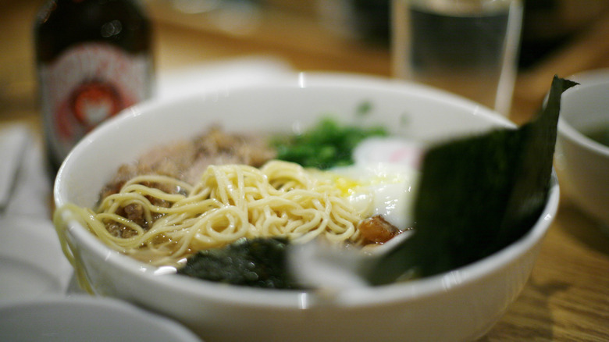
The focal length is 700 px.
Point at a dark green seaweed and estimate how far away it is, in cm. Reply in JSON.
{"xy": [478, 195], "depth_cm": 25.7}
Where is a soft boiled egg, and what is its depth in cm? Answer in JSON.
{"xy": [382, 179], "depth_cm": 34.5}
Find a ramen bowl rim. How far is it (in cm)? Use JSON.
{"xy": [304, 296], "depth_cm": 22.8}
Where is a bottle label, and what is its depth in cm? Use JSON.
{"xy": [88, 91], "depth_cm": 38.9}
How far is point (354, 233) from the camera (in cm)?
30.8
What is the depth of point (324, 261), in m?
0.233
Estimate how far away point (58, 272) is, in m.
0.320
